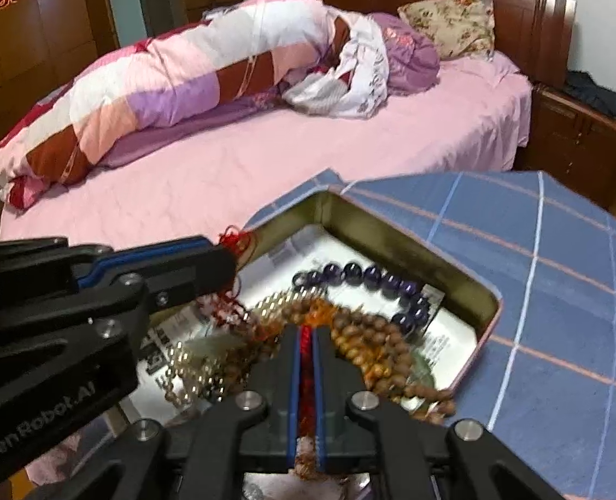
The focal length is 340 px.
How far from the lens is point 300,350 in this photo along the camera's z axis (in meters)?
0.107

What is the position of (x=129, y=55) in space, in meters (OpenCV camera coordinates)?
(-0.488, -0.539, 0.717)

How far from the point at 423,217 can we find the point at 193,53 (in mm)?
731

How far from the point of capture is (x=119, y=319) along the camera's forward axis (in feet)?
0.256

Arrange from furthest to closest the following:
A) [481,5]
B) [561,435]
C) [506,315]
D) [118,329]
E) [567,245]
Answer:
[481,5] → [567,245] → [506,315] → [561,435] → [118,329]

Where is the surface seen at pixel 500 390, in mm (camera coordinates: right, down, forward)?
(121, 88, 172)

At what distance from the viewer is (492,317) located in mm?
171

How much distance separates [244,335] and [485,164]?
0.979 meters

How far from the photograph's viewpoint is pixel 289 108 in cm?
88.3

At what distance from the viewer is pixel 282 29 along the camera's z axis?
73.1cm

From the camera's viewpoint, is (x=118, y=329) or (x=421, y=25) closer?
(x=118, y=329)

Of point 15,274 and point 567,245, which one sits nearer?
point 15,274

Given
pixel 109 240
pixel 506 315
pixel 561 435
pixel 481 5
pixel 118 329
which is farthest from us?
pixel 481 5

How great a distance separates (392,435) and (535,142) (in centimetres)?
162.5

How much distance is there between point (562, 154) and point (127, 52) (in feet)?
5.596

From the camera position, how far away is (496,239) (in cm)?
25.5

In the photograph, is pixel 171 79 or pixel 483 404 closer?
pixel 483 404

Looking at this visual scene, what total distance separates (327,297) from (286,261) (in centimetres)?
4.2

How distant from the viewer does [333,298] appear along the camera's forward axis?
0.227m

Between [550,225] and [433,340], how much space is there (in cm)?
18.2

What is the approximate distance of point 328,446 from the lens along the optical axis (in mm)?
68

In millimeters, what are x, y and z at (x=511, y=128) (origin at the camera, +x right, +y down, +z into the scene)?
(745, -445, 1004)

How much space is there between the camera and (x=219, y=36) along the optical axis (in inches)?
27.50
